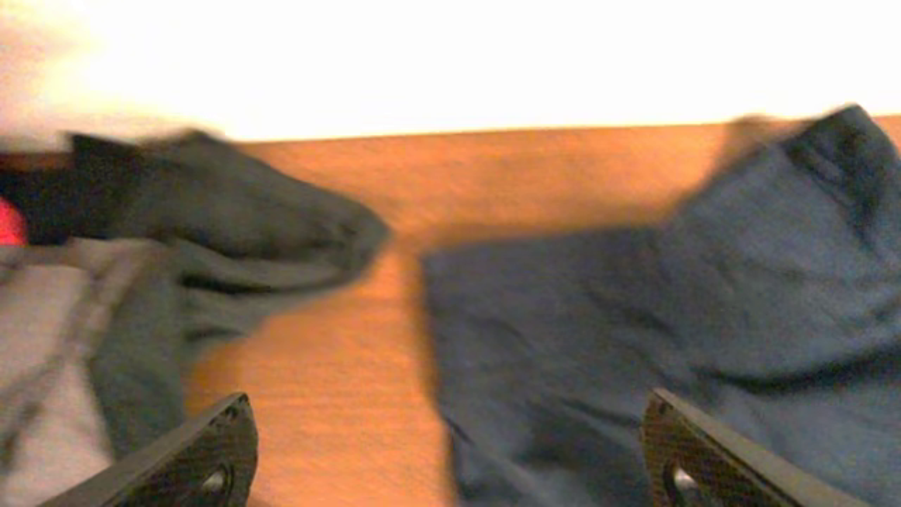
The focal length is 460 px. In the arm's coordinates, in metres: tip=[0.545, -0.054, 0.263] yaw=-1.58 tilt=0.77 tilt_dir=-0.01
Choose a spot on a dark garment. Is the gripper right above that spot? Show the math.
Dark garment: pixel (729, 307)
Where the gripper would land: (446, 408)
Gap right in the image ≈ 0.232 m
Gap up in the image ≈ 0.080 m
Image right, in the arm's axes = (cos(yaw), sin(yaw)) = (cos(-1.58), sin(-1.58)) = (-0.009, -1.000)
Image up, in the arm's axes = (-sin(yaw), cos(yaw)) = (1.000, -0.009)
Move = gap right × image right + gap up × image up = 0.232 × (-0.009, -1.000) + 0.080 × (1.000, -0.009) = (0.078, -0.233) m
Target = tip + move = (0.545, -0.054) + (0.078, -0.233) = (0.623, -0.287) m
Distance to move = √(0.078² + (-0.233)²) = 0.246 m
Lined up (within 0.02 m)? 0.246 ≥ 0.02, so no
